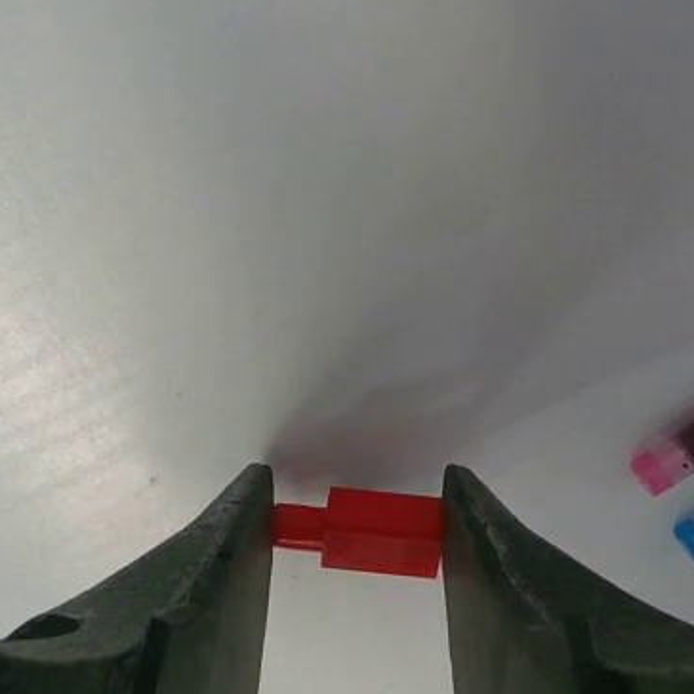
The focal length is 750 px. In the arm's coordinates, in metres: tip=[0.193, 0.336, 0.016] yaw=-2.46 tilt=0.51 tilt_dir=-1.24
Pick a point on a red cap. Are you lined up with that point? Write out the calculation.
Red cap: pixel (368, 530)
Spot straight below the gripper: (359, 477)
Gap right in the image ≈ -0.001 m
Gap up in the image ≈ -0.004 m
Image right, in the arm's axes = (cos(yaw), sin(yaw)) = (cos(-2.46), sin(-2.46)) = (-0.777, -0.630)
Image up, in the arm's axes = (-sin(yaw), cos(yaw)) = (0.630, -0.777)
Move = gap right × image right + gap up × image up = -0.001 × (-0.777, -0.630) + (-0.004) × (0.630, -0.777) = (-0.002, 0.004) m
Target = tip + move = (0.193, 0.336) + (-0.002, 0.004) = (0.191, 0.340) m
Distance to move = √((-0.002)² + 0.004²) = 0.004 m
Lined up (within 0.02 m)? 0.004 < 0.02, so yes
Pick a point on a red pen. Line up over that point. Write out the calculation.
Red pen: pixel (670, 458)
Spot straight below the gripper: (359, 477)
Gap right in the image ≈ 0.072 m
Gap up in the image ≈ -0.005 m, after correcting for the viewing angle (in raw pixels, the point is above the landing spot)
Image right, in the arm's axes = (cos(yaw), sin(yaw)) = (cos(-2.46), sin(-2.46)) = (-0.777, -0.630)
Image up, in the arm's axes = (-sin(yaw), cos(yaw)) = (0.630, -0.777)
Move = gap right × image right + gap up × image up = 0.072 × (-0.777, -0.630) + (-0.005) × (0.630, -0.777) = (-0.059, -0.041) m
Target = tip + move = (0.193, 0.336) + (-0.059, -0.041) = (0.134, 0.295) m
Distance to move = √((-0.059)² + (-0.041)²) = 0.072 m
Already lined up (within 0.02 m)? 0.072 ≥ 0.02, so no
